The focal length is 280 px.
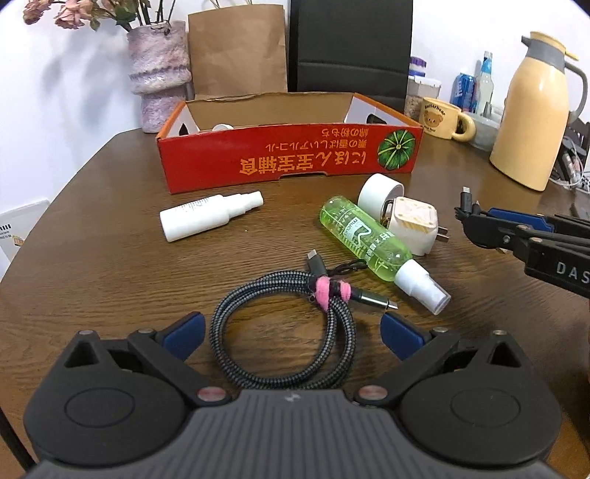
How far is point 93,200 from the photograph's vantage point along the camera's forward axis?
29.9 centimetres

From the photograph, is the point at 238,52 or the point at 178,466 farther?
the point at 238,52

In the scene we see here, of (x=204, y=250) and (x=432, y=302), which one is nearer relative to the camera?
(x=432, y=302)

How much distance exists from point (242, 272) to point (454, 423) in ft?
0.61

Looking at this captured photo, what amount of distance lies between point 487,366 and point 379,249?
13.7 cm

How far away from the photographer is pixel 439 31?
507 millimetres

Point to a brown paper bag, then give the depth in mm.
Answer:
(236,52), 461 mm

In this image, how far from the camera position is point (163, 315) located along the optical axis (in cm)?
17.7

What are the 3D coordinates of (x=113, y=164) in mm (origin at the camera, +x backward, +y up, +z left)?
(-385, 139, 311)

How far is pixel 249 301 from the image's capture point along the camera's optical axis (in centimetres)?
19.0

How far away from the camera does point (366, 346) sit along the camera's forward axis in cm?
16.4

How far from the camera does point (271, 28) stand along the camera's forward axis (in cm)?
44.4

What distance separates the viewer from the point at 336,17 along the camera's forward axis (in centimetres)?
40.4

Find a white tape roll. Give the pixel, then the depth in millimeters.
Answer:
[380, 192], 236 millimeters

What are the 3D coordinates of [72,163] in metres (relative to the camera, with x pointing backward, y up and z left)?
(-0.575, 0.236, 0.637)

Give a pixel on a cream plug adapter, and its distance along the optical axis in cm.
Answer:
[413,225], 21.2 cm

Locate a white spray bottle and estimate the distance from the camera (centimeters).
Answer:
(207, 217), 23.4 centimeters

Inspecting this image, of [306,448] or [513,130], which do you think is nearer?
[306,448]

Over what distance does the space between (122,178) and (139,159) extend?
0.224 feet

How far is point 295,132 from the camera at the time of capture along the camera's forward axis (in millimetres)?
283

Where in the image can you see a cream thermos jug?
[531,111]

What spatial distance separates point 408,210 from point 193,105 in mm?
409

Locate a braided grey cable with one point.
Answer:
[288, 332]
